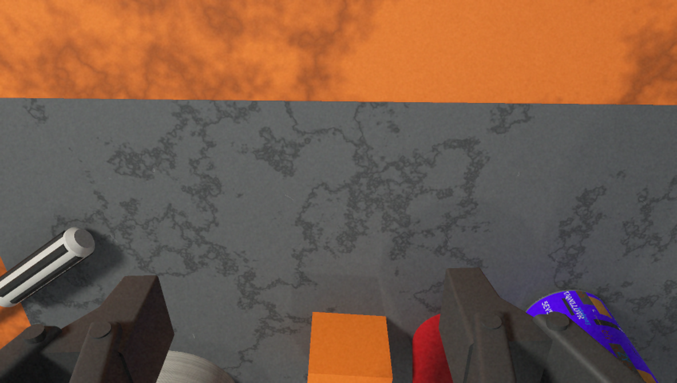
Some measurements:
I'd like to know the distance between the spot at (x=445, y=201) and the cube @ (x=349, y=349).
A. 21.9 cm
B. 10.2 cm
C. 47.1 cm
B
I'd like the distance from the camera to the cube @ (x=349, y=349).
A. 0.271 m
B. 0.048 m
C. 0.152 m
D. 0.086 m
A
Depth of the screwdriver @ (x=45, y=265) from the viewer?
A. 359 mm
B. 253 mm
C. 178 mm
B
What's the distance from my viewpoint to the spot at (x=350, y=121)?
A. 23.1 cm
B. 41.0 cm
A
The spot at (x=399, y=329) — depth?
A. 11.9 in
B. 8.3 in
A
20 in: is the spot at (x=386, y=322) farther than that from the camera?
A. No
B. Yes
A
